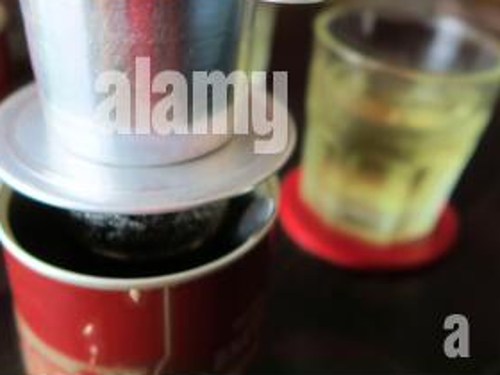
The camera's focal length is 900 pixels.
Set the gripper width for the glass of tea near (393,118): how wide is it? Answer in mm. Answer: About 73 millimeters, judging by the image.
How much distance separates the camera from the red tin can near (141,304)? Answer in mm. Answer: Around 244 millimeters.
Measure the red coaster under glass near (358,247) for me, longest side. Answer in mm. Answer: 69 millimeters, roughly.
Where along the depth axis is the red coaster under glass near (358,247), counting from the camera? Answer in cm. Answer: It's 36.2 centimeters away.
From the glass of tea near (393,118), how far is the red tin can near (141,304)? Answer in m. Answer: Around 0.166 meters.
